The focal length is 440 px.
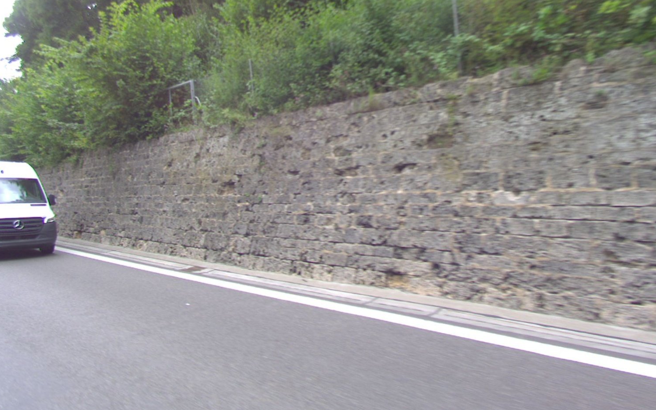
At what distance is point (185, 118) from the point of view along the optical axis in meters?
12.5

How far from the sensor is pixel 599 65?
5.28 m

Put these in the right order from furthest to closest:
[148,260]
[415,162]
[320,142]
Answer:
[148,260], [320,142], [415,162]

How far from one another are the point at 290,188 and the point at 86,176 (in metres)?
11.1

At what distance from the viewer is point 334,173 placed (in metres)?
7.73

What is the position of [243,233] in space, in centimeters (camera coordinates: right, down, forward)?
(-174, 56, 902)

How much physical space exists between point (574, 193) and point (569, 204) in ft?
0.49

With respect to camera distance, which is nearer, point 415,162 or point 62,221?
point 415,162

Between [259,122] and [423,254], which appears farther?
[259,122]

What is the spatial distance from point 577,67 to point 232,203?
679 cm

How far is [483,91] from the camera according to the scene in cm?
619

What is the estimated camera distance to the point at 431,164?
650 cm

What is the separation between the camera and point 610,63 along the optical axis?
203 inches

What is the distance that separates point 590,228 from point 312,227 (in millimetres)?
4279

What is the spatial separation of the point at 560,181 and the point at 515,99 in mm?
1284

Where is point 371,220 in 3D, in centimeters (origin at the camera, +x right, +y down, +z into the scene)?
(69, 24, 694)

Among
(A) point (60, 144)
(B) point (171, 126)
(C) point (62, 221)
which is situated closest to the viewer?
(B) point (171, 126)

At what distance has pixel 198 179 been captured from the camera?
10.7 m

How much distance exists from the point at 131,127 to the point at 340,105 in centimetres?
875

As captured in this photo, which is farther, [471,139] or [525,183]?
[471,139]

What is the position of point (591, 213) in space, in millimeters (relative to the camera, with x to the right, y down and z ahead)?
(3009, 92, 5004)

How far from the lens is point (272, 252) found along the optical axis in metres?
8.23

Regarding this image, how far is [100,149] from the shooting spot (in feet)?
51.7
